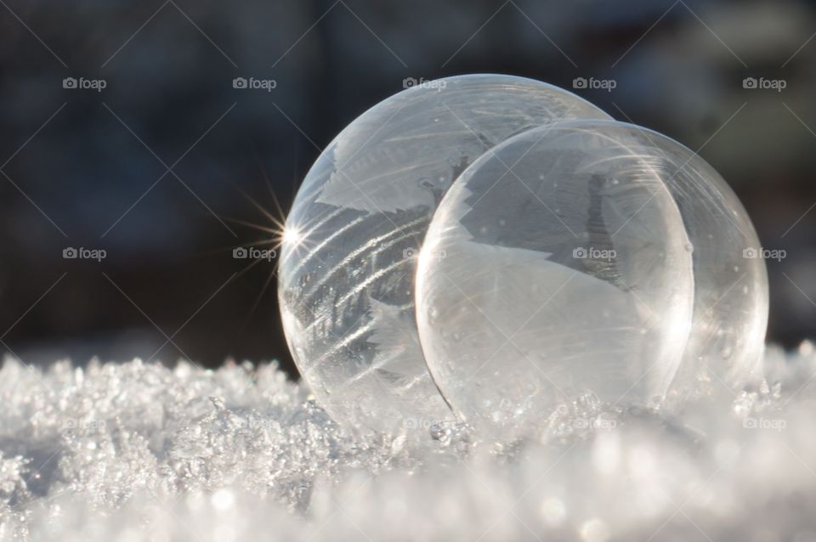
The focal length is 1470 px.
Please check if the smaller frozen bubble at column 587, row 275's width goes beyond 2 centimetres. yep
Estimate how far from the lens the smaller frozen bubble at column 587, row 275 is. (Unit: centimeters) 18.3 centimetres
